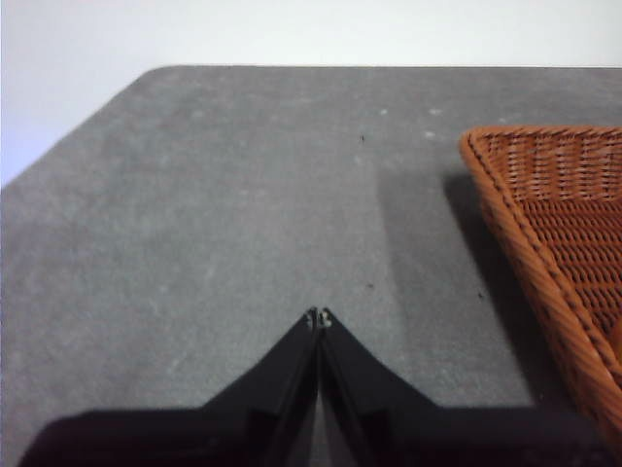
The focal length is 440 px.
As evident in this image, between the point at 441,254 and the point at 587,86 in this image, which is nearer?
the point at 441,254

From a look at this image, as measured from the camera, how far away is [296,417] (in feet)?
0.302

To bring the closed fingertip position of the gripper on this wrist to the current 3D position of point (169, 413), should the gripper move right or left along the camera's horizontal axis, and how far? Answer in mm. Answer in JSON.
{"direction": "left", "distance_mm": 20}

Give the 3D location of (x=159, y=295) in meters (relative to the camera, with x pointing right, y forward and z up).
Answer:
(-0.105, 0.294, -0.041)

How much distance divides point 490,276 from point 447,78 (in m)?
0.445

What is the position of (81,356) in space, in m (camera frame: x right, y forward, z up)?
(-0.135, 0.254, -0.070)

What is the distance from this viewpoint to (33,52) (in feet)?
2.272

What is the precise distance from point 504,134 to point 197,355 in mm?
285

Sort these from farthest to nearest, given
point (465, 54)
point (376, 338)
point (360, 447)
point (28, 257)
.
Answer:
point (465, 54), point (28, 257), point (376, 338), point (360, 447)

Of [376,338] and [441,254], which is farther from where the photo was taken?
[441,254]

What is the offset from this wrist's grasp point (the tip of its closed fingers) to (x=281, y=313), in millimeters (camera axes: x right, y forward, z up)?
(-24, 157, -21)

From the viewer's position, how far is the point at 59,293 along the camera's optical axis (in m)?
0.295

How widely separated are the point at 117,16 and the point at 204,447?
768 millimetres

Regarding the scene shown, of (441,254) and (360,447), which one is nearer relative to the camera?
(360,447)

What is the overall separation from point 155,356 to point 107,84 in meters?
0.617

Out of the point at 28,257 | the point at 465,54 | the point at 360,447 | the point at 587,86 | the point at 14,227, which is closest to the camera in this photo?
the point at 360,447

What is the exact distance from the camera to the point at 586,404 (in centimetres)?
19.5

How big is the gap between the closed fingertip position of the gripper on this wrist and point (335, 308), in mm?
162

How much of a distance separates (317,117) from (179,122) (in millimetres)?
166

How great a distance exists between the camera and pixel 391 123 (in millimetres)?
527

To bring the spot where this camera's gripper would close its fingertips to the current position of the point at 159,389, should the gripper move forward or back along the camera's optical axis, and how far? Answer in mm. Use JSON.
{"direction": "forward", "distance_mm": 113}

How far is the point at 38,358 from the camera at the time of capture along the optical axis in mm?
252

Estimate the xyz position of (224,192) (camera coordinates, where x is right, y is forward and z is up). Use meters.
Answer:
(-0.084, 0.400, 0.038)

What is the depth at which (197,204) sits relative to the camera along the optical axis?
0.381m

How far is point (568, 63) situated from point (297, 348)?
783mm

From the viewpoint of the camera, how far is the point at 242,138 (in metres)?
0.491

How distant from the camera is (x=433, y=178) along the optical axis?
420 mm
